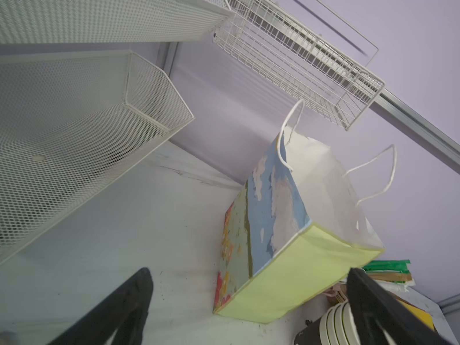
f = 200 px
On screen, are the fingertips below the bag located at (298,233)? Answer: yes
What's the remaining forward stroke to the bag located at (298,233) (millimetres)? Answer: about 93 mm
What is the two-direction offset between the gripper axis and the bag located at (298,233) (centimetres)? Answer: right by 5.1 cm, down by 6.1 cm
